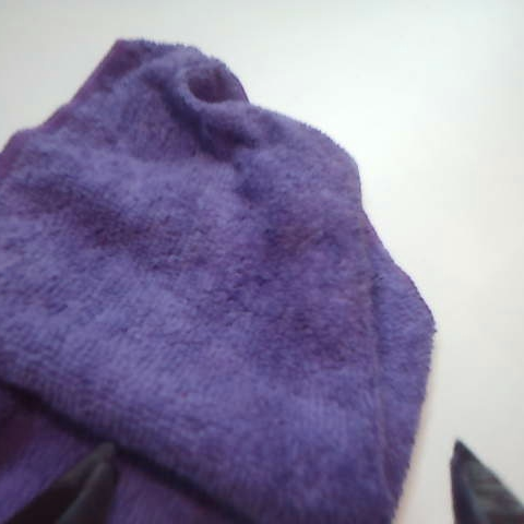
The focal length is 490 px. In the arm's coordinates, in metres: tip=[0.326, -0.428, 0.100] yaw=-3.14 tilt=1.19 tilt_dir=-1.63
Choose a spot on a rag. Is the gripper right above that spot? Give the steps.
Rag: at (190, 296)
Where the gripper would land: (271, 493)
Gap right in the picture ~ -0.030 m
Gap up in the picture ~ 0.060 m
Picture right, in the arm's axes = (cos(yaw), sin(yaw)) = (cos(-3.14), sin(-3.14)) = (-1.000, -0.002)
Picture up, in the arm's axes = (-sin(yaw), cos(yaw)) = (0.002, -1.000)
Move = gap right * picture right + gap up * picture up = -0.030 * (-1.000, -0.002) + 0.060 * (0.002, -1.000) = (0.030, -0.060) m
New position = tip + move = (0.326, -0.428) + (0.030, -0.060) = (0.356, -0.488) m
Length of the move = sqrt(0.030**2 + (-0.060)**2) = 0.067 m
Lined up (within 0.02 m)? 0.067 >= 0.02, so no
